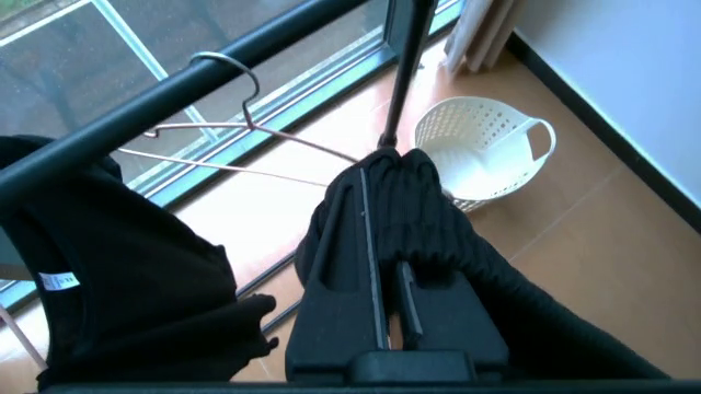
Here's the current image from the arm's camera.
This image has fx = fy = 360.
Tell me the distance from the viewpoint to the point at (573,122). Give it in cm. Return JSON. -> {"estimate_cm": 158.0}
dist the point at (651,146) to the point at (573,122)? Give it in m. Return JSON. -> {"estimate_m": 0.298}
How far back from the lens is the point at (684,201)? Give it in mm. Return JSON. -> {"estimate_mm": 1413}
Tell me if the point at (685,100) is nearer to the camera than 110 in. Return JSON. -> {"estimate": true}
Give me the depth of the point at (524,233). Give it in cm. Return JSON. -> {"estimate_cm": 141.6}
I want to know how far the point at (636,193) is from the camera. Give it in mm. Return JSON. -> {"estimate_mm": 1483}
